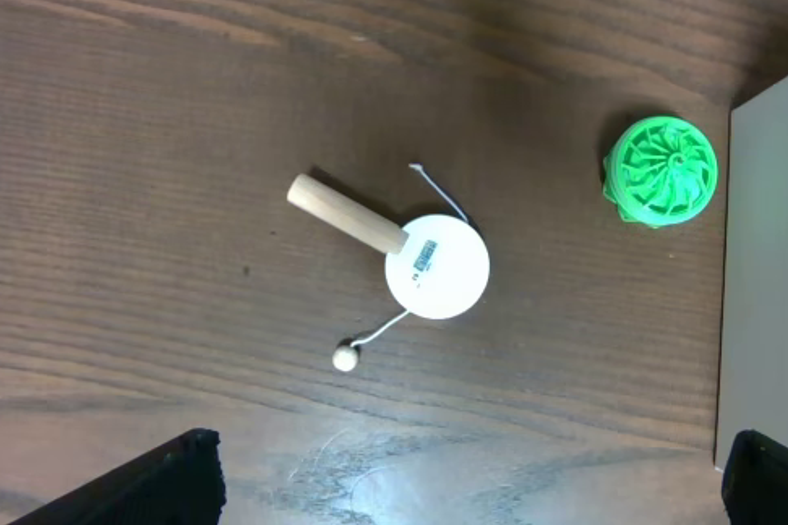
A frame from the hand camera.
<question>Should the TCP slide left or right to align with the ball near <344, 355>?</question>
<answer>Left for the ball near <344, 355>.</answer>
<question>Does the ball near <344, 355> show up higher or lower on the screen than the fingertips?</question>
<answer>The ball near <344, 355> is higher in the frame.</answer>
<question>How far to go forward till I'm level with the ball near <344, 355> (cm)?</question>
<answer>13.9 cm more.</answer>
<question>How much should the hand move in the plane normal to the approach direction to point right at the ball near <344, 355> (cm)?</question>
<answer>Move 5.8 cm left and 7.5 cm down.</answer>
